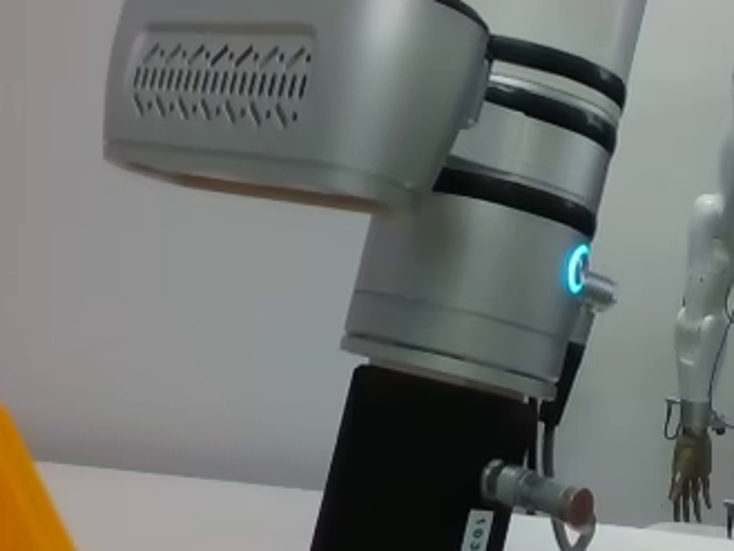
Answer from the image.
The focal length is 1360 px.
pixel (422,451) distance to camera ... 343 millimeters
more remote of pixel (668,5) and pixel (27,233) ... pixel (668,5)
larger camera distance pixel (110,246) or pixel (469,449) ... pixel (110,246)
